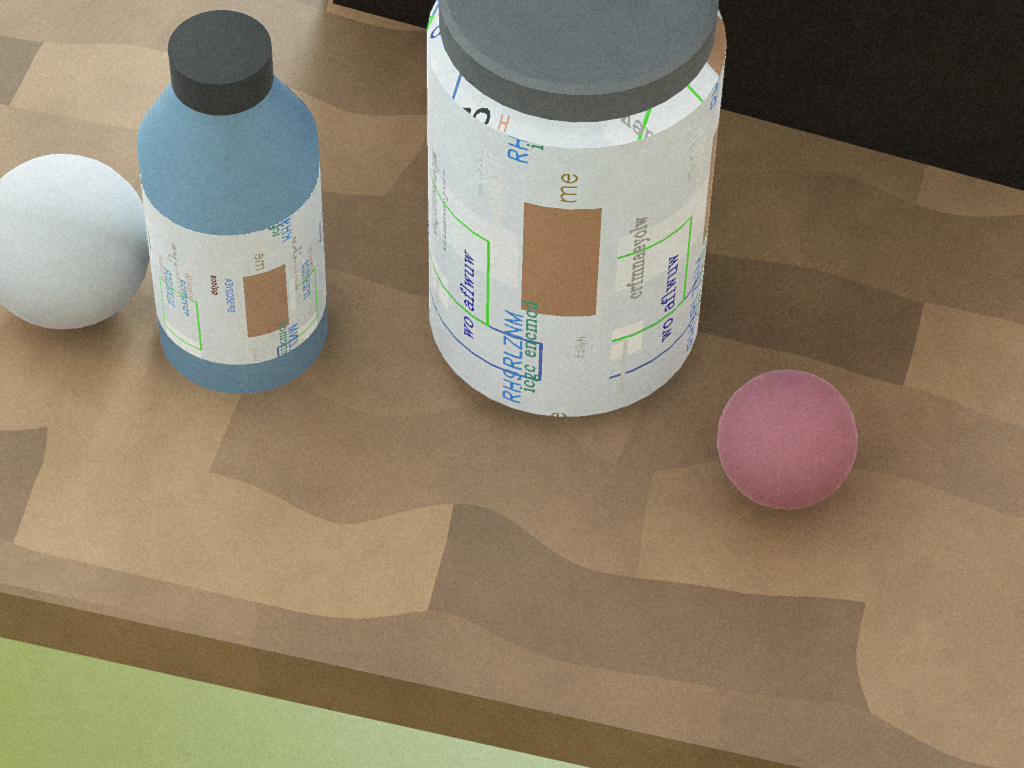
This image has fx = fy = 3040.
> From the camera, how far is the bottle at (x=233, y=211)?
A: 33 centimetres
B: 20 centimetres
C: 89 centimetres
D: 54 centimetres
C: 89 centimetres
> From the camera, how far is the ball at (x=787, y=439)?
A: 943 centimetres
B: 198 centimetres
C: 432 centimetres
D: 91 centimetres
D: 91 centimetres
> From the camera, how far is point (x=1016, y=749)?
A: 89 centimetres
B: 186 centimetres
A: 89 centimetres
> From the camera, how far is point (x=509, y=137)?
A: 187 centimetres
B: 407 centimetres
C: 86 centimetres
C: 86 centimetres
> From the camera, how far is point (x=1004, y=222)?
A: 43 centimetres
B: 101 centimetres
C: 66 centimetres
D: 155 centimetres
B: 101 centimetres
